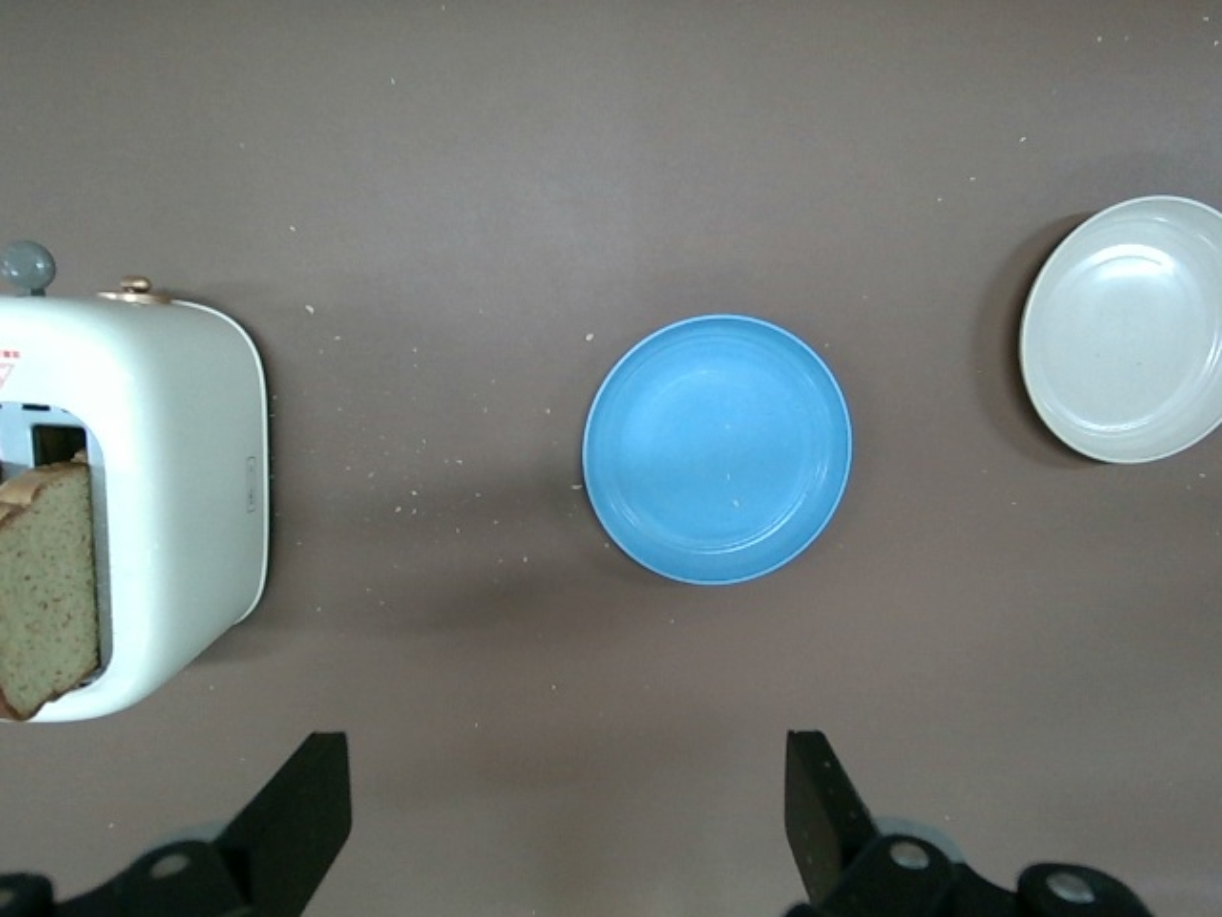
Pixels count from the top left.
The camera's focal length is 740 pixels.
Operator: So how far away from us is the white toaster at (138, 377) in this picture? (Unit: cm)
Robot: 37 cm
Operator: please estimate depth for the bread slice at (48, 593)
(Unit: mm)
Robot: 345 mm
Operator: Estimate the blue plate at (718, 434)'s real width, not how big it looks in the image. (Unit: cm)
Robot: 20 cm
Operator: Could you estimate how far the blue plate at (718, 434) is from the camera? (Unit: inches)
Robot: 22 in
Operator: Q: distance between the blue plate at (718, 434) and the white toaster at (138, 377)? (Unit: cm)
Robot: 37 cm
